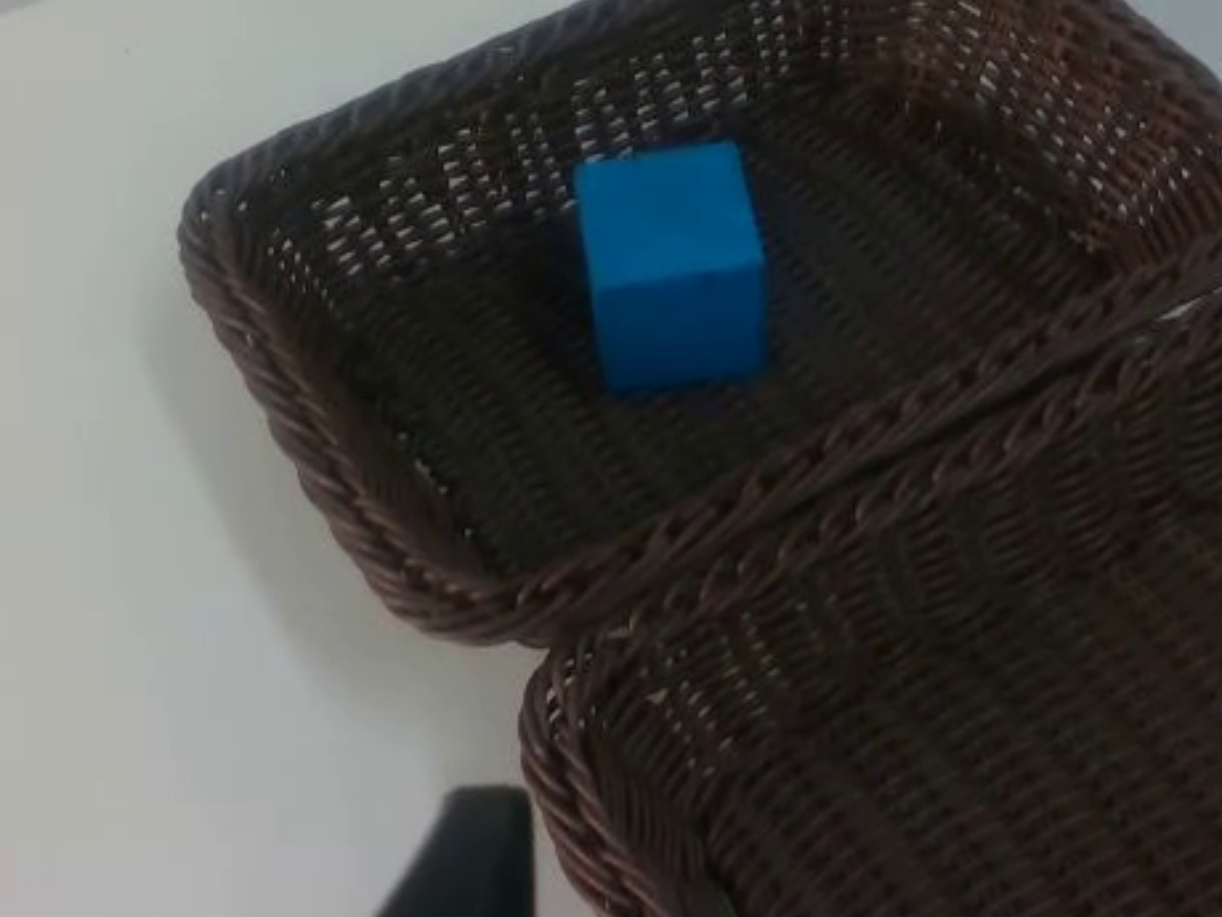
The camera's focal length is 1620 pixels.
Operator: how wide is the blue cube at (670, 261), more than 10 centimetres? (yes/no)
Robot: No.
Operator: What's the physical length of the blue cube at (670, 261)? I need it in cm. Use a full sentence.
Robot: The longest side of the blue cube at (670, 261) is approximately 7.1 centimetres.
Operator: Depth estimate for the blue cube at (670, 261), please. I need it in cm. Use a full sentence.
Robot: The estimated depth of the blue cube at (670, 261) from the camera is 46.1 centimetres.
